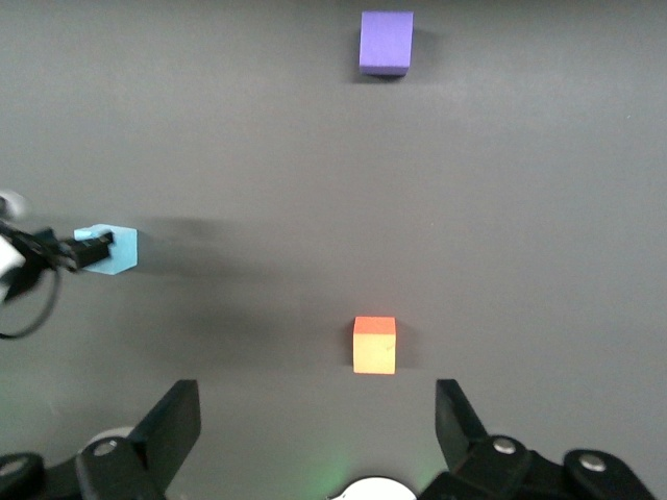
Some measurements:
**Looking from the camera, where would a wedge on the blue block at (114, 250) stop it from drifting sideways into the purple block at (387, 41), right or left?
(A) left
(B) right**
(B)

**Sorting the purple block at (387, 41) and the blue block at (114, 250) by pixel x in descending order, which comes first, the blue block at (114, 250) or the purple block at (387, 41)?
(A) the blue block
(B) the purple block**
(B)

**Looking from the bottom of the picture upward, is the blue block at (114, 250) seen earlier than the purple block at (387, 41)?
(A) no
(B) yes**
(B)

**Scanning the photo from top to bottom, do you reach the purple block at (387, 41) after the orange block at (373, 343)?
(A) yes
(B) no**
(B)

